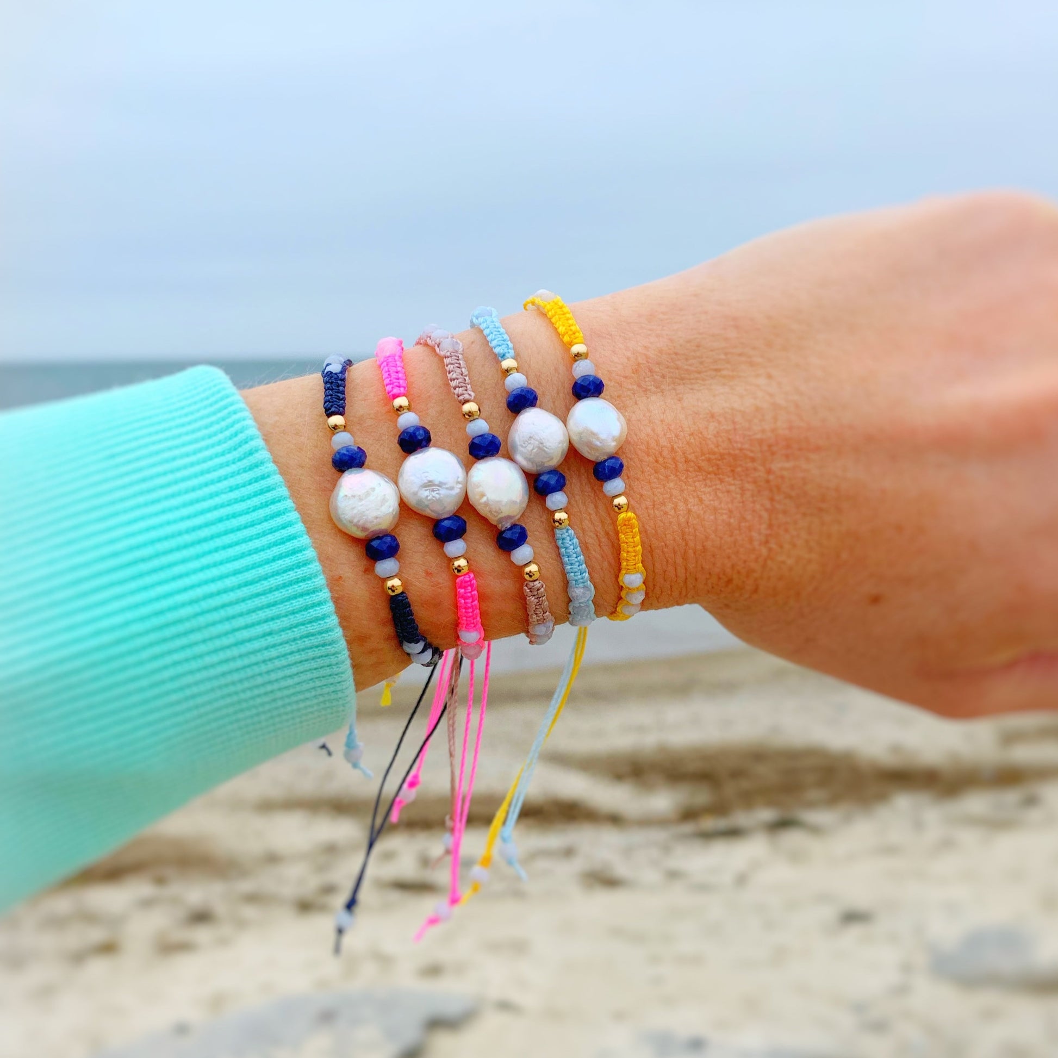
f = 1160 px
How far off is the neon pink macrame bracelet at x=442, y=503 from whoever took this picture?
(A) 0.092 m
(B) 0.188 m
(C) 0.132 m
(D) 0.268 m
(B) 0.188 m
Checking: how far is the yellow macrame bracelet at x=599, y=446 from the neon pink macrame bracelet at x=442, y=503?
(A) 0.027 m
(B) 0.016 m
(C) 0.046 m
(A) 0.027 m
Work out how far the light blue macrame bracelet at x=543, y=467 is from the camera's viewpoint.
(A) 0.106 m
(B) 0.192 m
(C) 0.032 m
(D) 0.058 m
(B) 0.192 m
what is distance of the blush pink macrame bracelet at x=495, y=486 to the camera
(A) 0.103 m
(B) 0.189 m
(B) 0.189 m
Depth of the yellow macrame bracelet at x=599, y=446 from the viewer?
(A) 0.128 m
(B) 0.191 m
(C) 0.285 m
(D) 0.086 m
(B) 0.191 m
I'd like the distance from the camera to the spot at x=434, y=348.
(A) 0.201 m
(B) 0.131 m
(A) 0.201 m
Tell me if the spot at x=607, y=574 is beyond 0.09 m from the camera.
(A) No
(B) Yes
(B) Yes
